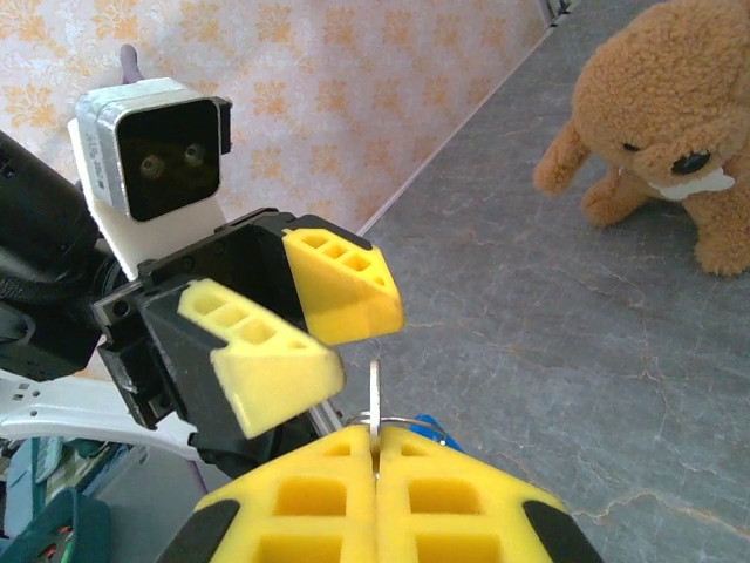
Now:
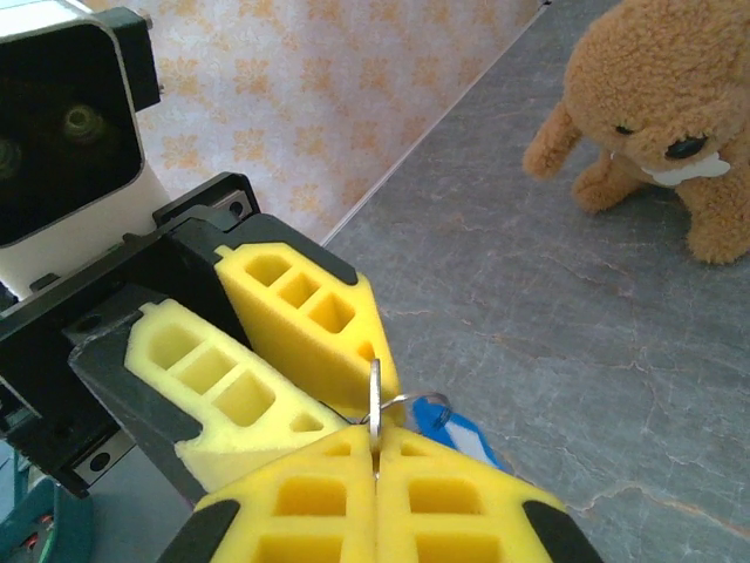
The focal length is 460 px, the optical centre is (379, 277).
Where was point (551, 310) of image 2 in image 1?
[562, 321]
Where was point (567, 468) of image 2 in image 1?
[581, 476]
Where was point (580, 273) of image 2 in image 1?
[591, 285]
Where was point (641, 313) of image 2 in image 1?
[651, 324]
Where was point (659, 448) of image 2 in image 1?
[672, 455]
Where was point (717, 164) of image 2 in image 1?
[722, 179]
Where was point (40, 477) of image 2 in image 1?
[59, 488]
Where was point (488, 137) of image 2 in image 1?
[497, 154]
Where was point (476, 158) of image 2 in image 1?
[486, 175]
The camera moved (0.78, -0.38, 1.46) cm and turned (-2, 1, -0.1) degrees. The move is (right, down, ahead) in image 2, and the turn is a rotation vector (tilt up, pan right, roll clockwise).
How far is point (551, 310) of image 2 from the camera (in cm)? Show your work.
In image 1: (562, 321)
Lens distortion: small
Corrected for the turn = (562, 321) rotated by (2, -1, 0.1) degrees = (552, 305)
Disparity in y = 305 - 310 = -5 px, too small to triangulate
Depth ≈ 44.1 cm
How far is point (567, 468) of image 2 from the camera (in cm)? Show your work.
In image 1: (581, 476)
Lens distortion: small
Corrected for the turn = (581, 476) rotated by (2, -1, 0.1) degrees = (568, 456)
Disparity in y = 456 - 468 = -12 px
Pixels from centre = 456 - 277 = 179 px
Depth = (focal length * move down - pixels from centre * move ahead) / disparity = (460 * (-0.38) - 179 * 1.46) / (-12) = (-174.8 - 261.34) / (-12) = -436.14 / (-12) = 36.3 cm
